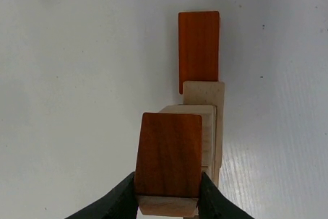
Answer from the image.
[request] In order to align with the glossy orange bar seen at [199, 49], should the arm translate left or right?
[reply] Right
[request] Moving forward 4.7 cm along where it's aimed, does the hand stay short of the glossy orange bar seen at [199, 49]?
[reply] Yes
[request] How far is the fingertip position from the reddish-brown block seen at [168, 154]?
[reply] 21 mm
